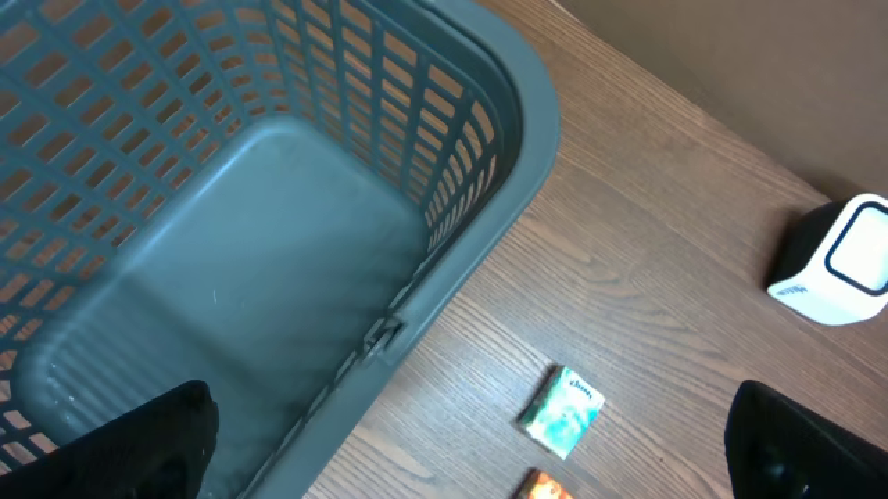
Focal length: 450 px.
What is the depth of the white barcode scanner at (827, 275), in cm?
50.2
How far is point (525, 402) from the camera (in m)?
0.467
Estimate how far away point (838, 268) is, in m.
0.464
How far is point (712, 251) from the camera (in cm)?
52.9
